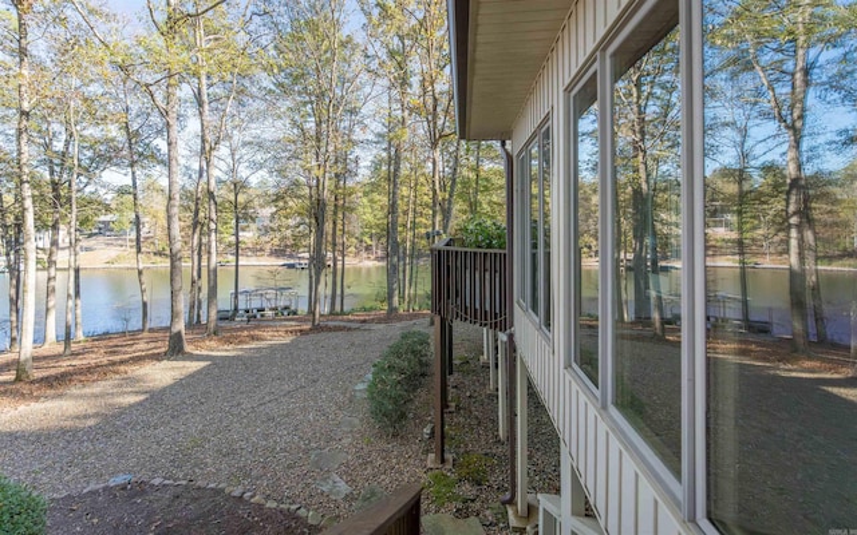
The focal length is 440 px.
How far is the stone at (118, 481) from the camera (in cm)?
523.4
